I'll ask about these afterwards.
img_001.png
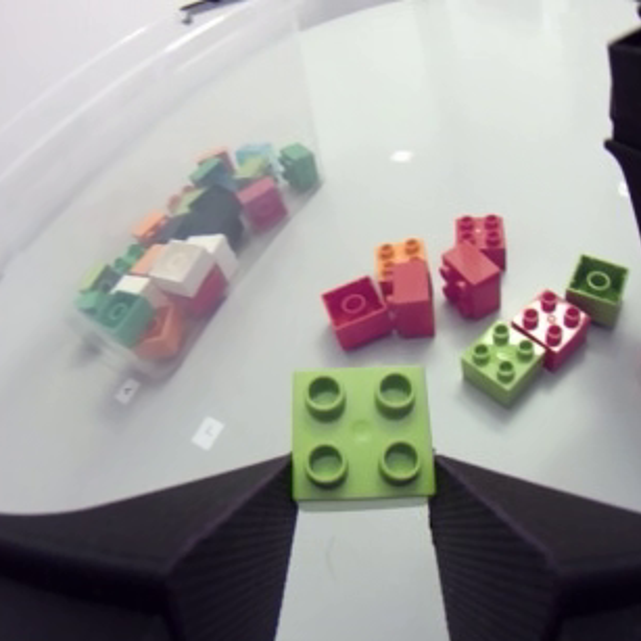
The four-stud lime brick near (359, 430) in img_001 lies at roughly 0.101 m from the camera.
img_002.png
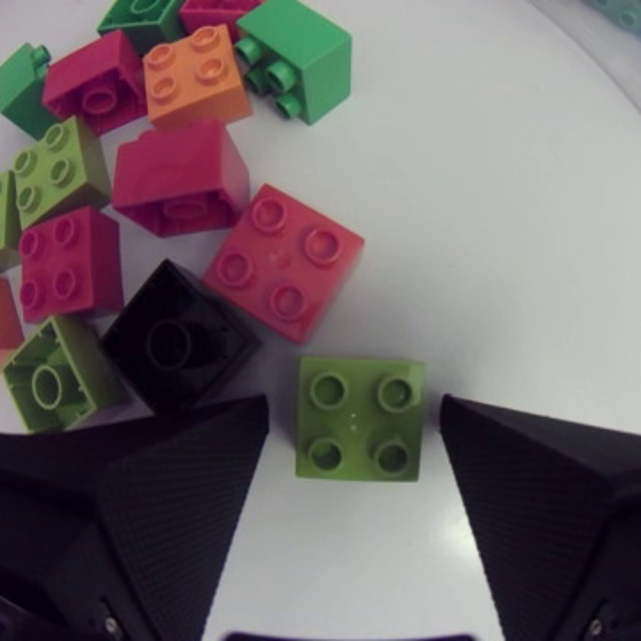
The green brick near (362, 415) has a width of 0.031 m.
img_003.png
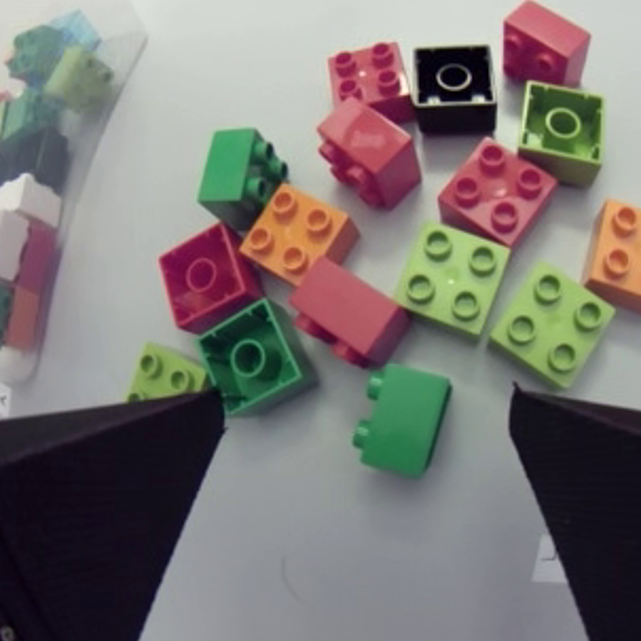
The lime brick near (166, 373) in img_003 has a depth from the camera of 0.169 m.
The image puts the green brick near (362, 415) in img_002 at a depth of 0.097 m.
